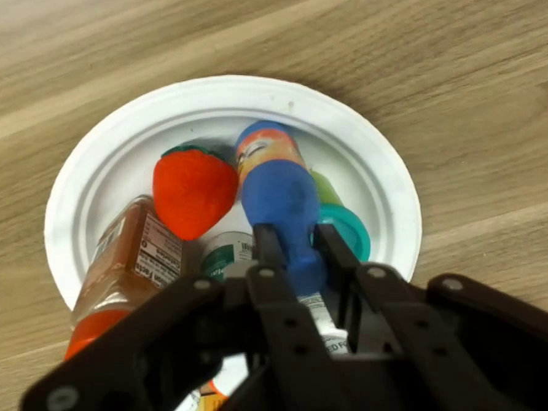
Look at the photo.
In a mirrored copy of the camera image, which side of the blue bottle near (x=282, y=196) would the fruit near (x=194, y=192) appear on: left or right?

Right

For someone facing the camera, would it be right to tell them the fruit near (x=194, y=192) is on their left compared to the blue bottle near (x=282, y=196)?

No

